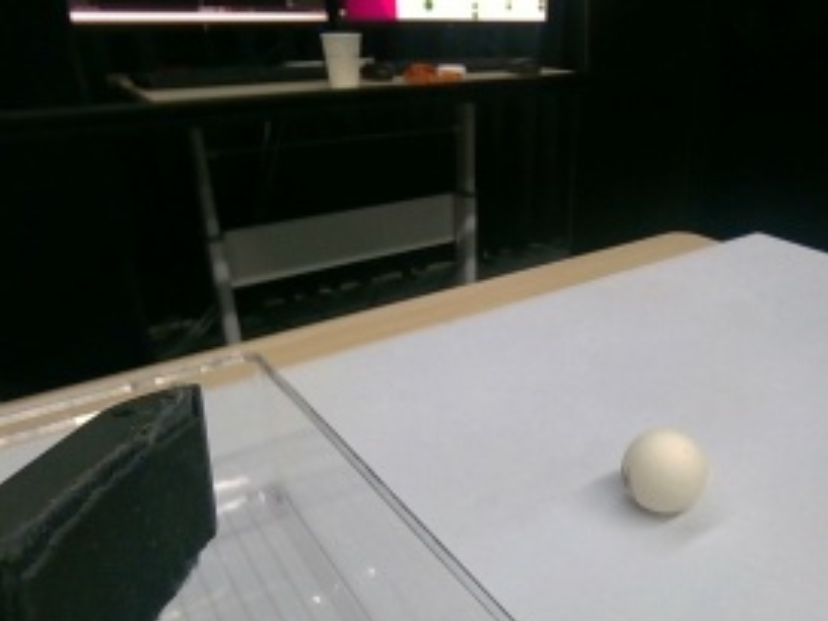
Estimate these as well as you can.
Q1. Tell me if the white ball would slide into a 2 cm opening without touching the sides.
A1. no

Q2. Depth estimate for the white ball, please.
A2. approx. 30.7 cm

